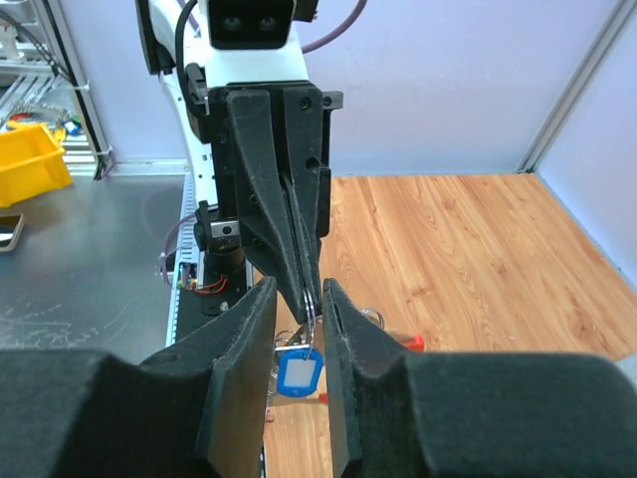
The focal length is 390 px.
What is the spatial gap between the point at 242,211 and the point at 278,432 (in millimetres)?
372

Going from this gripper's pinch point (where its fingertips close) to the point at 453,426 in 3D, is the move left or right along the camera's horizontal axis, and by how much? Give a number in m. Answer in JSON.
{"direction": "right", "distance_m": 0.017}

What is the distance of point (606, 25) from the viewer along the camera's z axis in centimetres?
76.5

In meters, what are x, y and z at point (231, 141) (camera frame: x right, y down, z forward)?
(-0.046, -0.052, 0.214)

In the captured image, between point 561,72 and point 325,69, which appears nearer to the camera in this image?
point 325,69

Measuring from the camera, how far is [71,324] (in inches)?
22.13

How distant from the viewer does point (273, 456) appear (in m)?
0.475

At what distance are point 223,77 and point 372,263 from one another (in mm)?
538

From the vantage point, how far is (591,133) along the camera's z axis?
833 millimetres

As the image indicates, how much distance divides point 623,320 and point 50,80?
4.651 ft

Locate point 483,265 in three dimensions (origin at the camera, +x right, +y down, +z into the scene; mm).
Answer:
(319, 55, 733)

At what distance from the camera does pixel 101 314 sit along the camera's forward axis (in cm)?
57.9

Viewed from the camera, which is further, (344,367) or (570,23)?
(570,23)

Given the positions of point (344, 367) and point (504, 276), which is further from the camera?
point (504, 276)

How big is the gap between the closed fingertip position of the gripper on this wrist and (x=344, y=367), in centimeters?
7.8

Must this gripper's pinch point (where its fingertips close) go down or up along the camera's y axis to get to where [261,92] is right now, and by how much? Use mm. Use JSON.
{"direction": "up", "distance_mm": 95}

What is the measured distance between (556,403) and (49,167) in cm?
85.8

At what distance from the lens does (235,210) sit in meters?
0.250

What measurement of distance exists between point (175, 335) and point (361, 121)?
0.579m

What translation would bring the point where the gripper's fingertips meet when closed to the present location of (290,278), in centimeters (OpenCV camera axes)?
(-0.6, 0.1, 4.6)

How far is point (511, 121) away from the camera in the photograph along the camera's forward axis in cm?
91.3

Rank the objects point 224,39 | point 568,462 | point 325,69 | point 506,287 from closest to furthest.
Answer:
point 568,462, point 224,39, point 506,287, point 325,69

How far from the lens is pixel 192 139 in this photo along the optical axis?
529 mm

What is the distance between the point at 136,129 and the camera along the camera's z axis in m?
0.783

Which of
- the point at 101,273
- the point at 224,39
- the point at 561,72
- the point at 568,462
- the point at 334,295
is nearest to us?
the point at 568,462

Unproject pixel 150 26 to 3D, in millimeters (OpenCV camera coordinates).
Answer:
(-204, -260, 475)

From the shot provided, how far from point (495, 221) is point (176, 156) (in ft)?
2.301
